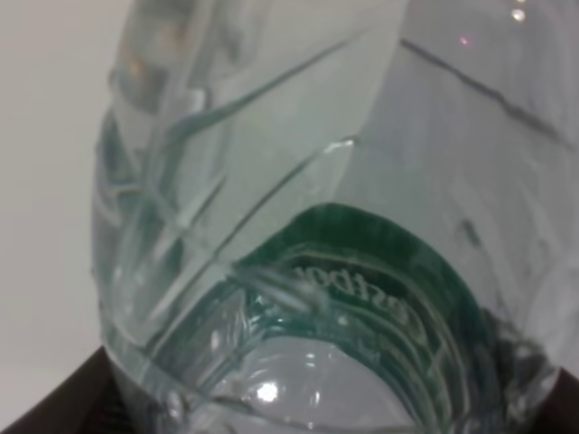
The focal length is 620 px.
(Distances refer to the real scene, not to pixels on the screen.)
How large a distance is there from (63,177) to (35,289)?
0.06 metres

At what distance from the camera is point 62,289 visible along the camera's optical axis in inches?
11.52

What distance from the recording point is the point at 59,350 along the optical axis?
1.007 ft

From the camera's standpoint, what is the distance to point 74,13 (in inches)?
9.40

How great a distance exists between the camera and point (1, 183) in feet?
0.81

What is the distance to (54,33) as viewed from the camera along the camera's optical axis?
0.777 feet

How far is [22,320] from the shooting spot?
288 mm

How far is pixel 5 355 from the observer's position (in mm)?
291

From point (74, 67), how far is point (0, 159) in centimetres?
4.6

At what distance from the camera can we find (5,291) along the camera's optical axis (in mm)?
275

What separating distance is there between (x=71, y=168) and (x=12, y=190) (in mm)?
25

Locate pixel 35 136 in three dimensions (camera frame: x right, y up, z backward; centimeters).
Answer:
(-10.0, 3.2, -24.8)

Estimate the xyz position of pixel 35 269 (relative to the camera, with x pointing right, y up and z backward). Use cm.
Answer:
(-11.3, -2.3, -27.8)

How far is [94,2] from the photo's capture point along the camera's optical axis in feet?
0.80

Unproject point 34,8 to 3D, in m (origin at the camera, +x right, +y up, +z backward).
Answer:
(-0.092, 0.075, -0.226)
